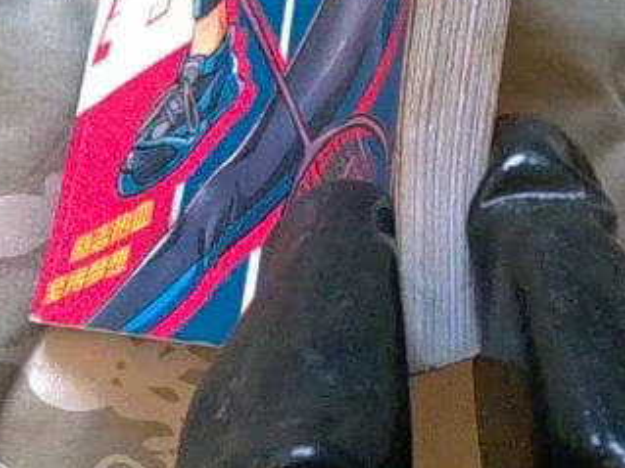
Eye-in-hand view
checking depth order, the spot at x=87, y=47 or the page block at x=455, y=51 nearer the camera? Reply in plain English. Comparing the spot at x=87, y=47 and the page block at x=455, y=51, the smaller distance from the camera belongs to the page block at x=455, y=51.
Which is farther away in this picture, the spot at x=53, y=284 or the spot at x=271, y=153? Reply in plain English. For the spot at x=53, y=284 versus the spot at x=271, y=153, the deeper object is the spot at x=53, y=284.
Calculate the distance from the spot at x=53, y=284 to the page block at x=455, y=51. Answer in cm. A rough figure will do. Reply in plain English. The direct distance between the spot at x=53, y=284 and the page block at x=455, y=51 works out to 13 cm.
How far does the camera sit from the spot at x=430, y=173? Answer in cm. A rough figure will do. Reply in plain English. Relative to the camera, the spot at x=430, y=173 sits at a depth of 8 cm.
